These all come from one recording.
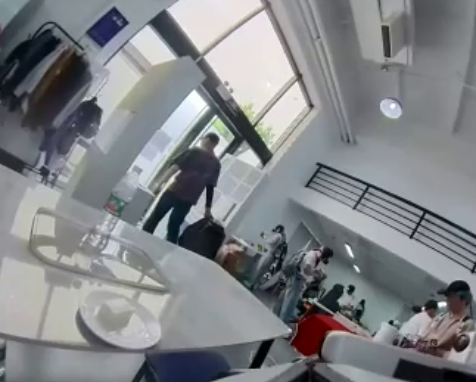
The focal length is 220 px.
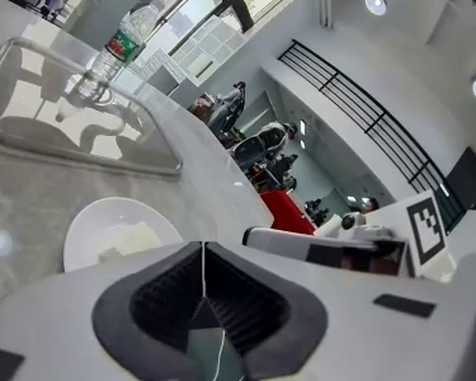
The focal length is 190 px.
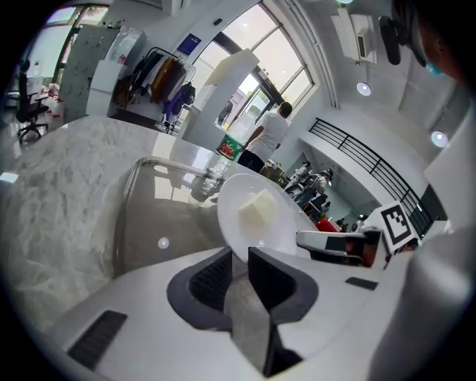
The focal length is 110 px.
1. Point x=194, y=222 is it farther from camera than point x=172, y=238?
yep
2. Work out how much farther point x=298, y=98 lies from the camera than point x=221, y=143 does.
about 9.9 feet
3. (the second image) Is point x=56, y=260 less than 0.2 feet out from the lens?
nope
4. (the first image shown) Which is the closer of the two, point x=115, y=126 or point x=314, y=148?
point x=115, y=126
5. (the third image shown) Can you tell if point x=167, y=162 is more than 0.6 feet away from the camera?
yep
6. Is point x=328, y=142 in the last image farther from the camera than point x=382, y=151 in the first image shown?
nope
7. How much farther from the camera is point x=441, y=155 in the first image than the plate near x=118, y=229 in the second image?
13.0 feet
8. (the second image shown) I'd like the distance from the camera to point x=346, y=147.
about 13.9 feet
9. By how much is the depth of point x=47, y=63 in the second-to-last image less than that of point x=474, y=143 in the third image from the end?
11.6 feet
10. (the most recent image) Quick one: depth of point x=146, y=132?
about 0.9 feet
